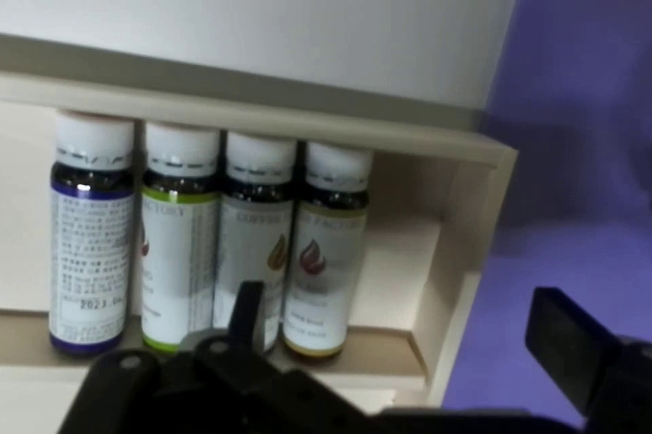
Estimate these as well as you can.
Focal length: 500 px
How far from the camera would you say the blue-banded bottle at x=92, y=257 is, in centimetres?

16 centimetres

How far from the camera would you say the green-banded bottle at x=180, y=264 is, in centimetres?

16 centimetres

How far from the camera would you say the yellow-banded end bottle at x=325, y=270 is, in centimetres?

17 centimetres

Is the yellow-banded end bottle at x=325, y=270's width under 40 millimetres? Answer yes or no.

yes

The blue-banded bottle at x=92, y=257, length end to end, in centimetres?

8 centimetres

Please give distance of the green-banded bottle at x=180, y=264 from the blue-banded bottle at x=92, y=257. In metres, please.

0.03 metres

